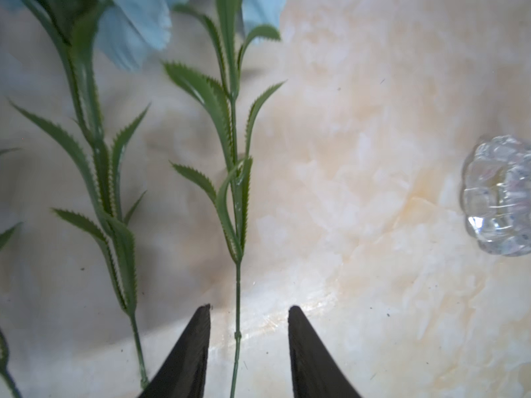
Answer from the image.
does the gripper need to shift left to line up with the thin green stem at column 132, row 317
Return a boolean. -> True
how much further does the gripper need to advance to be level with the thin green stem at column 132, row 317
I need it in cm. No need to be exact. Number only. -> 1
